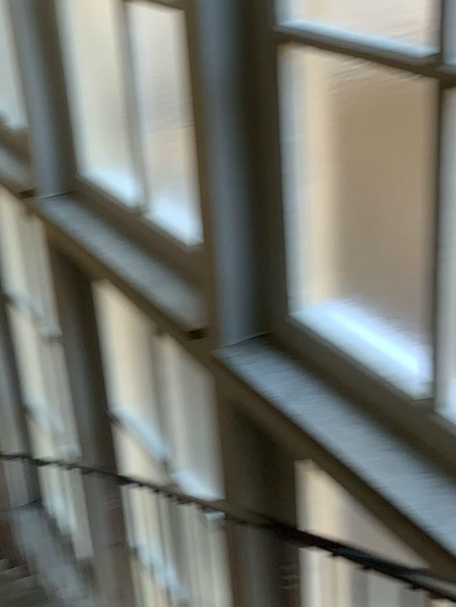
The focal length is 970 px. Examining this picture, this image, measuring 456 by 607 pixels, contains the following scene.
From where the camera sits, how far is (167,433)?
159 inches

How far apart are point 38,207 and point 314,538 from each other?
184 centimetres

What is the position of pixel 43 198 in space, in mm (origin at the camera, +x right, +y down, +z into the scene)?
(-786, -444, 4091)

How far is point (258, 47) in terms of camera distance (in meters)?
2.59

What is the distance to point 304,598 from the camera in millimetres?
3441

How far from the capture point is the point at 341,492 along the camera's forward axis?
2.67 metres

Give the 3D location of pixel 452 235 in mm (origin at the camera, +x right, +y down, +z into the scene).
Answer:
(495, -151, 2176)

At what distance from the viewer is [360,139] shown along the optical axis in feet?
7.55

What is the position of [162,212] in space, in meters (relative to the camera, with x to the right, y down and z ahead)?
(-0.26, -0.36, 3.88)

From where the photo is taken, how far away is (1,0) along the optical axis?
3.93 meters

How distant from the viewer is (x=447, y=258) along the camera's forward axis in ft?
7.23

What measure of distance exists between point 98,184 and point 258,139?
1522 millimetres

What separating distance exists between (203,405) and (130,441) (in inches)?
58.3

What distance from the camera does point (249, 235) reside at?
288cm

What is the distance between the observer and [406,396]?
2.50 m
